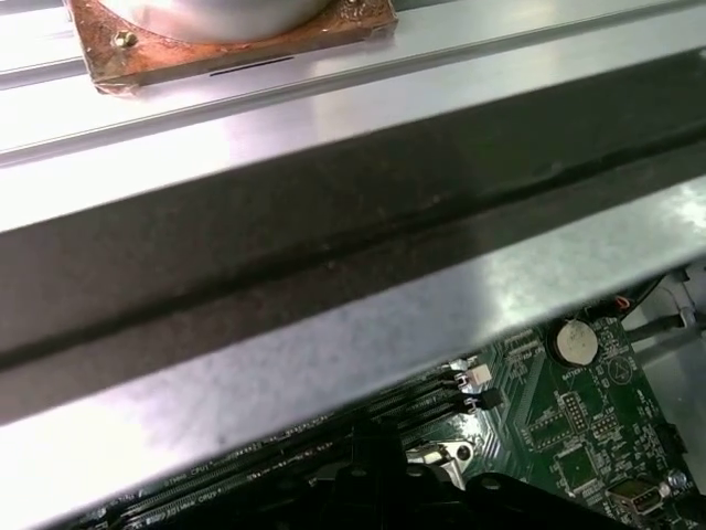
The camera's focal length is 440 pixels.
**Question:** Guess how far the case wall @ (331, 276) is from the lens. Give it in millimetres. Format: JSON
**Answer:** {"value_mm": 32}

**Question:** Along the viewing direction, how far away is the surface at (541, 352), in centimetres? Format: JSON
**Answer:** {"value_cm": 19.3}

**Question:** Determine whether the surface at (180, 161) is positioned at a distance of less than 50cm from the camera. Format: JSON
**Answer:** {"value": true}

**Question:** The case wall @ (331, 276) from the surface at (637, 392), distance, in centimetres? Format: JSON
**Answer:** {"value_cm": 21.9}

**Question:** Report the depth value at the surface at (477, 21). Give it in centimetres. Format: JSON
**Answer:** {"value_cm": 25.5}

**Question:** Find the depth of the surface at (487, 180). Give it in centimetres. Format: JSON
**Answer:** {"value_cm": 3.5}

